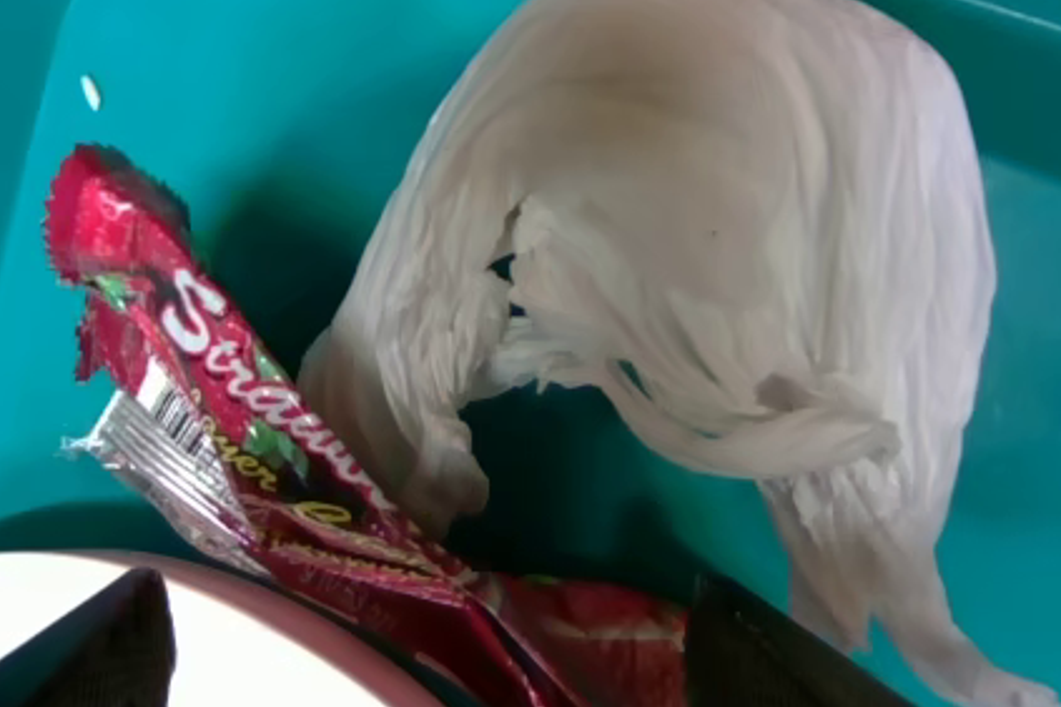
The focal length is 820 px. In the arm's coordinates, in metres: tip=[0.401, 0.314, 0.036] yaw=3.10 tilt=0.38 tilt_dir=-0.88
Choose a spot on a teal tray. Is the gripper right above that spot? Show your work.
Teal tray: at (272, 3)
Spot straight below the gripper: (432, 597)
Error right in the image ≈ -0.036 m
Error up in the image ≈ 0.079 m
Image right, in the arm's axes = (cos(yaw), sin(yaw)) = (cos(3.10), sin(3.10)) = (-0.999, 0.042)
Image up, in the arm's axes = (-sin(yaw), cos(yaw)) = (-0.042, -0.999)
Move = error right × image right + error up × image up = -0.036 × (-0.999, 0.042) + 0.079 × (-0.042, -0.999) = (0.033, -0.080) m
New position = tip + move = (0.401, 0.314) + (0.033, -0.080) = (0.434, 0.234) m
Length of the move = √(0.033² + (-0.080)²) = 0.087 m
Lined up (within 0.02 m)? 0.087 ≥ 0.02, so no
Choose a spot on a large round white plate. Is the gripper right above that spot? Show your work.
Large round white plate: at (294, 700)
Spot straight below the gripper: (432, 597)
Error right in the image ≈ -0.029 m
Error up in the image ≈ -0.033 m
Image right, in the arm's axes = (cos(yaw), sin(yaw)) = (cos(3.10), sin(3.10)) = (-0.999, 0.042)
Image up, in the arm's axes = (-sin(yaw), cos(yaw)) = (-0.042, -0.999)
Move = error right × image right + error up × image up = -0.029 × (-0.999, 0.042) + (-0.033) × (-0.042, -0.999) = (0.030, 0.032) m
New position = tip + move = (0.401, 0.314) + (0.030, 0.032) = (0.431, 0.346) m
Length of the move = √(0.030² + 0.032²) = 0.044 m
Lined up (within 0.02 m)? 0.044 ≥ 0.02, so no
